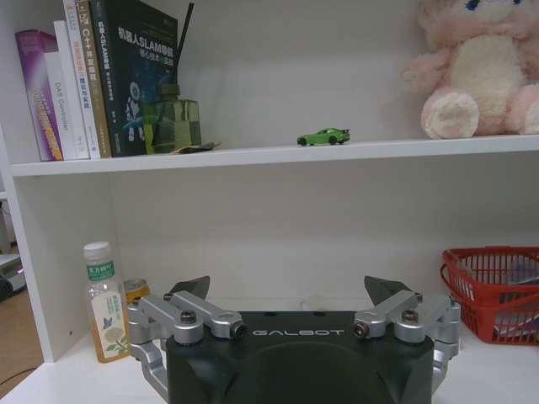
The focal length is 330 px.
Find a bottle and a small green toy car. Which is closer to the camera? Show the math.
Bottle: pixel (105, 296), depth ≈ 54.7 cm
Small green toy car: pixel (332, 135), depth ≈ 49.2 cm
Compare the depths: 49.2 < 54.7
Closer to the camera: small green toy car
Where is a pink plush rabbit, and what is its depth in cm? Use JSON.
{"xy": [483, 41], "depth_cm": 50.3}
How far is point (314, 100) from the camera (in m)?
0.660
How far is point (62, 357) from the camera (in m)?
0.589
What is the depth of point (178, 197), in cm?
73.8
